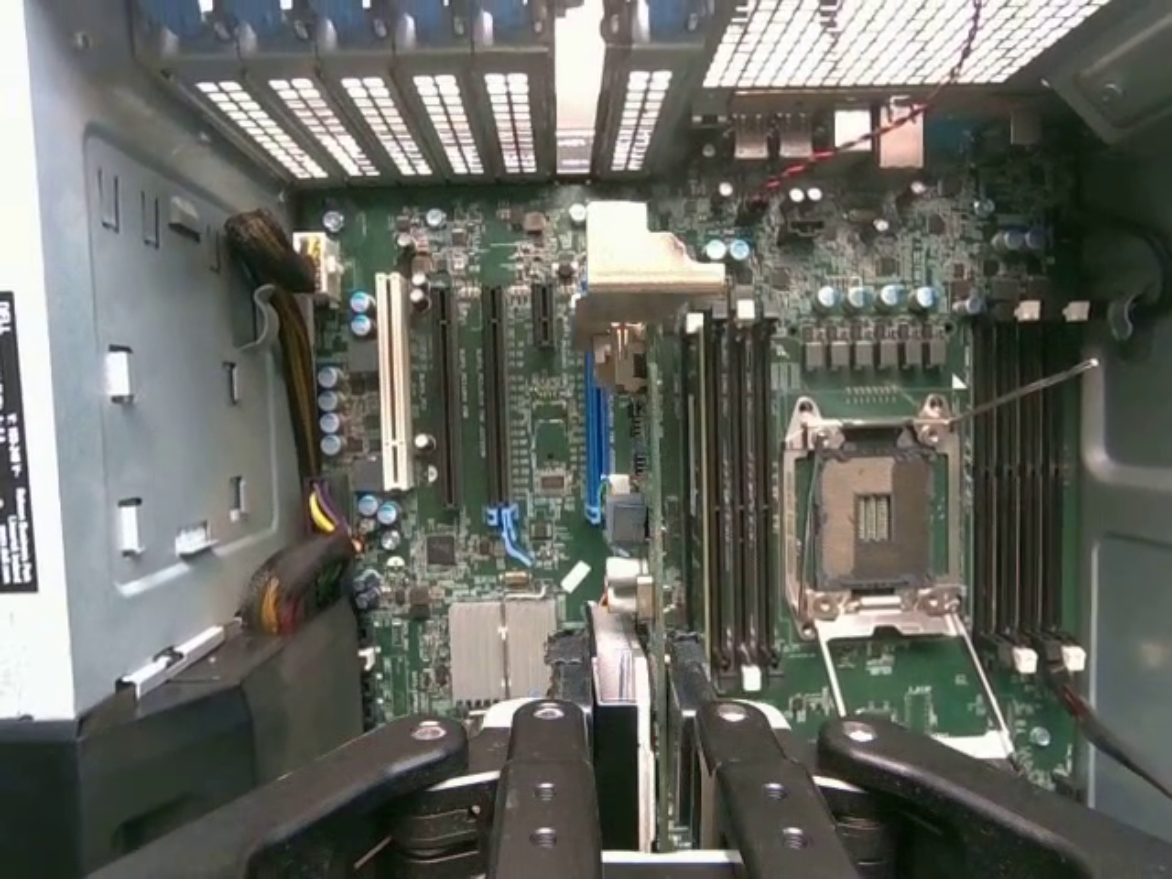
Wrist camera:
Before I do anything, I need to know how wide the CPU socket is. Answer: Approx. 76 mm
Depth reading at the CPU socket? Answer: Approx. 303 mm
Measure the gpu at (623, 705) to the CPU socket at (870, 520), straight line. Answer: Approx. 213 mm
